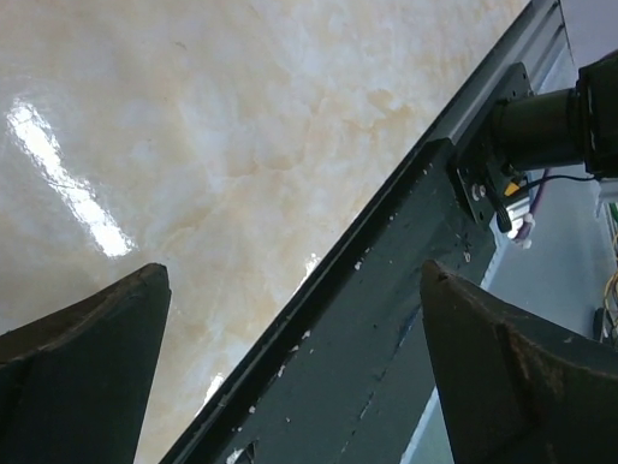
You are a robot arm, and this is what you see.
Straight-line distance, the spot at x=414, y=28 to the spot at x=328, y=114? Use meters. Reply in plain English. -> Between the spot at x=414, y=28 and the spot at x=328, y=114, the distance is 0.125 m.
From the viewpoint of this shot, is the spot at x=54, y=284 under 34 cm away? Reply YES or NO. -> YES
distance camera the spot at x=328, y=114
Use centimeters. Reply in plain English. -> From where the picture was taken, the spot at x=328, y=114 is about 25.7 cm away.
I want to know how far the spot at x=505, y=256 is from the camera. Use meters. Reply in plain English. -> From the lens, the spot at x=505, y=256 is about 0.427 m away.
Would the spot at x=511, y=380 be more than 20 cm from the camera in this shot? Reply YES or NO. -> NO
